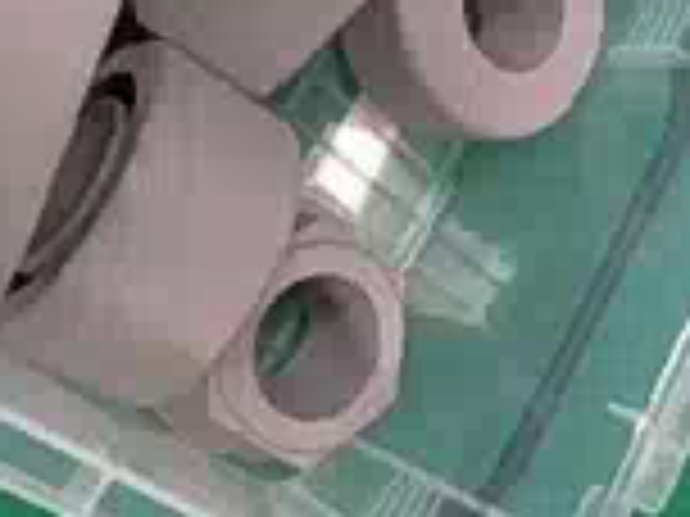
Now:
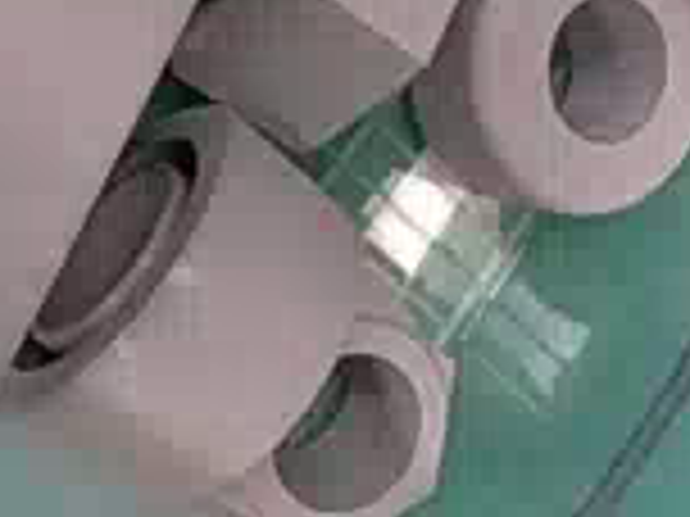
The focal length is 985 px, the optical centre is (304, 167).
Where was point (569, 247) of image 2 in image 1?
[495, 181]
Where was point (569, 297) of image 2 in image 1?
[499, 225]
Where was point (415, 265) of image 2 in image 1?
[358, 206]
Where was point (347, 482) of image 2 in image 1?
[321, 394]
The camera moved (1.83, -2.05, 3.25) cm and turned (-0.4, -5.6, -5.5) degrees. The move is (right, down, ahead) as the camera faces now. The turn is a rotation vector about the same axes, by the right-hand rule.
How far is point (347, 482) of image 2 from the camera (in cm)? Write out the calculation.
Same point in image 1: (321, 394)
Lens distortion: small
Without the rotation = (321, 394) rotated by (0.4, 5.6, 5.5) degrees = (396, 393)
Disparity in y = 393 - 482 = -89 px
Pixels from centre = 393 - 167 = 226 px
Depth = (focal length * move down - pixels from centre * move ahead) / disparity = (985 * (-2.05) - 226 * 3.25) / (-89) = (-2019.25 - 734.5) / (-89) = -2753.75 / (-89) = 30.9 cm
